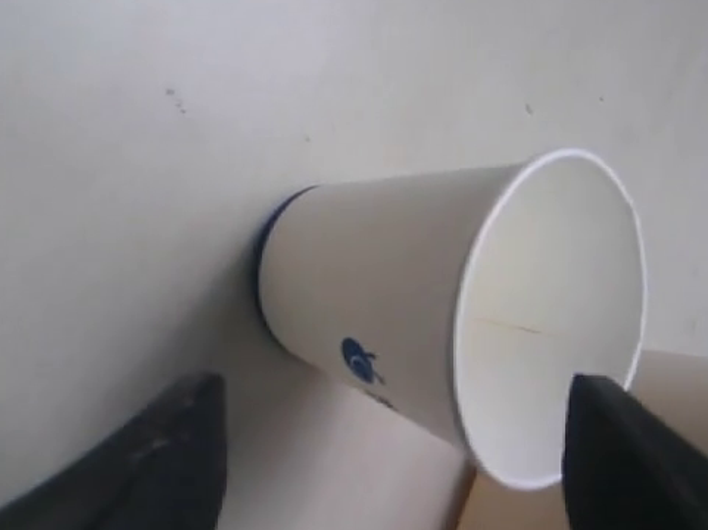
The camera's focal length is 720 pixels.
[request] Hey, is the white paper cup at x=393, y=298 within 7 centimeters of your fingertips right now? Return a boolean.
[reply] true
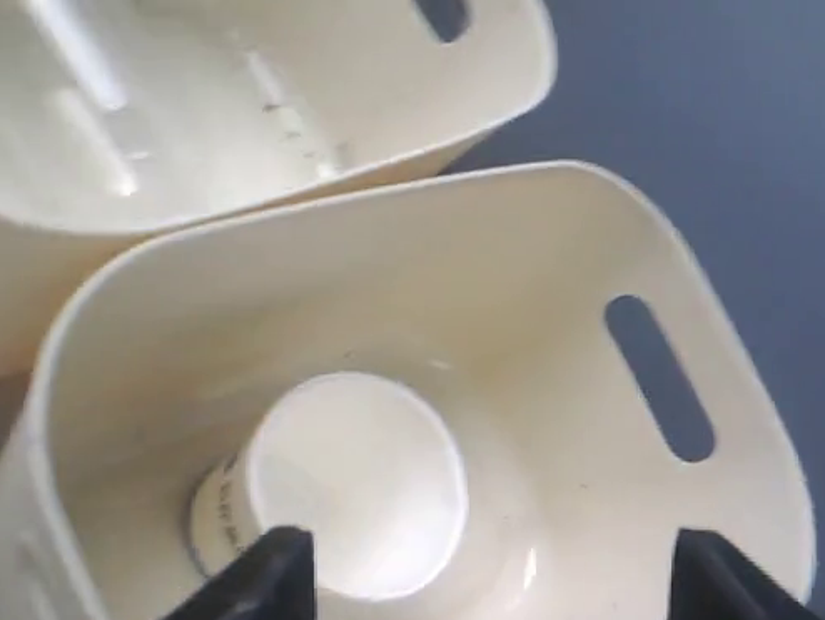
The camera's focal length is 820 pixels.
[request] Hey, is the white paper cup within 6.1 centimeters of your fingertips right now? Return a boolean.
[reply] false
